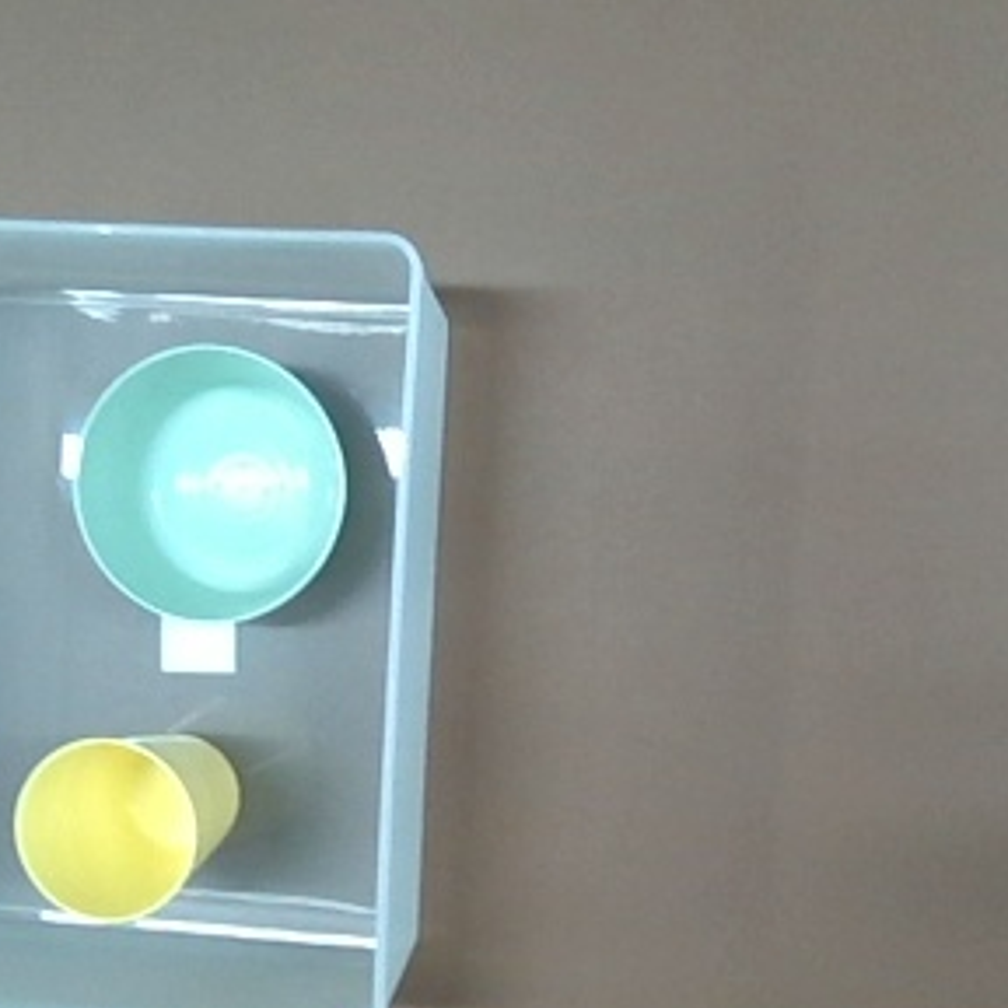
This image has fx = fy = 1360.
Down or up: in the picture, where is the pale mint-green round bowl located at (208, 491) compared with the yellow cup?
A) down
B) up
B)
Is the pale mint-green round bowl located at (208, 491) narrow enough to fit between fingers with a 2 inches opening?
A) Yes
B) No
B)
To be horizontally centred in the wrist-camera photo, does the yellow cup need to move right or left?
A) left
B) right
B)
